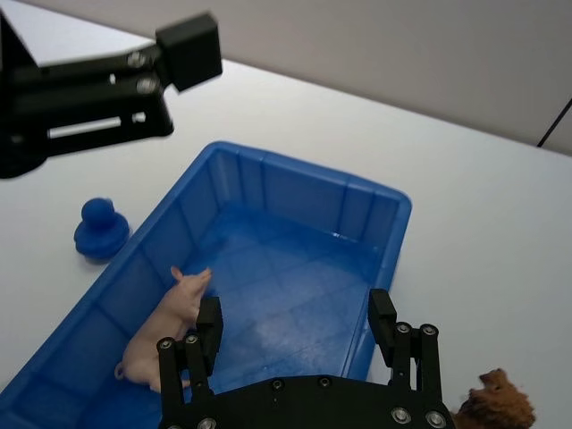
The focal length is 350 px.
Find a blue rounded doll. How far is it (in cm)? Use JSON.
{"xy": [98, 231], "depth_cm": 31.0}
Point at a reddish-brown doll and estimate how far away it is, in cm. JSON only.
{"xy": [494, 405], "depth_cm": 18.9}
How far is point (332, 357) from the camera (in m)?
0.265
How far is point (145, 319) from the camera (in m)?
0.273
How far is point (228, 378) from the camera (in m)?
0.255
